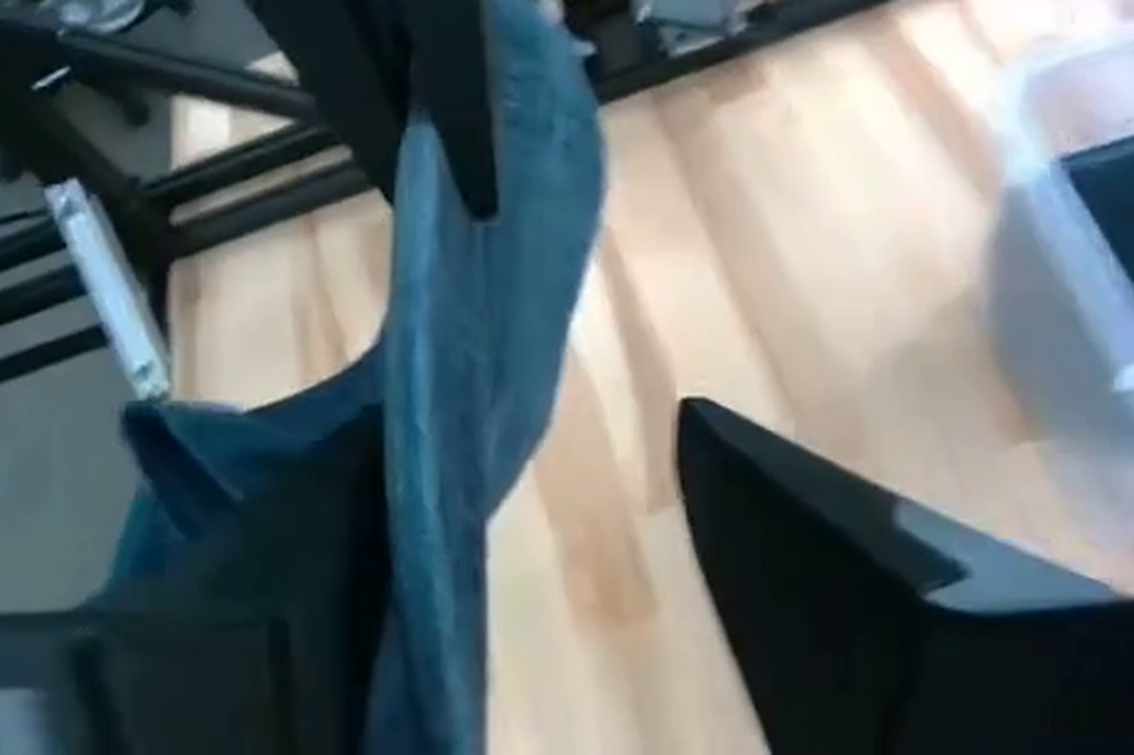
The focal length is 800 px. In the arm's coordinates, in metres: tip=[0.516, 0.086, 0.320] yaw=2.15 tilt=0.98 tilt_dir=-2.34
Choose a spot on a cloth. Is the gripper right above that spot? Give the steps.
Cloth: at (483, 284)
Spot straight below the gripper: (726, 712)
Offset right in the image ≈ -0.009 m
Offset up in the image ≈ 0.025 m
Image right, in the arm's axes = (cos(yaw), sin(yaw)) = (cos(2.15), sin(2.15)) = (-0.547, 0.837)
Image up, in the arm's axes = (-sin(yaw), cos(yaw)) = (-0.837, -0.547)
Move = offset right * image right + offset up * image up = -0.009 * (-0.547, 0.837) + 0.025 * (-0.837, -0.547) = (-0.016, -0.021) m
Goal = tip + move = (0.516, 0.086) + (-0.016, -0.021) = (0.500, 0.065) m
Length of the move = sqrt((-0.016)^2 + (-0.021)^2) = 0.026 m
Lined up (within 0.02 m)? 0.026 >= 0.02, so no
